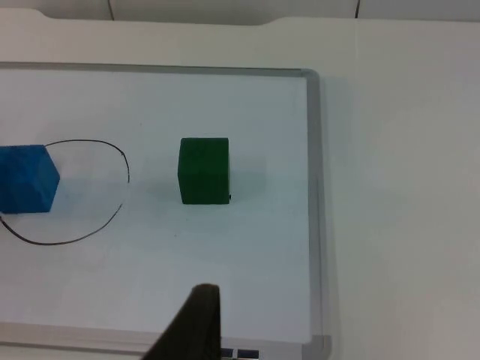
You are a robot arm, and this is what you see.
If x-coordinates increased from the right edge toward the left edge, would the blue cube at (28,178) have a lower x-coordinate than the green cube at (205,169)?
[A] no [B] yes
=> A
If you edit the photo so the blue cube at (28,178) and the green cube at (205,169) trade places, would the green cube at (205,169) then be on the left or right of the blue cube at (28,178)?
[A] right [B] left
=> B
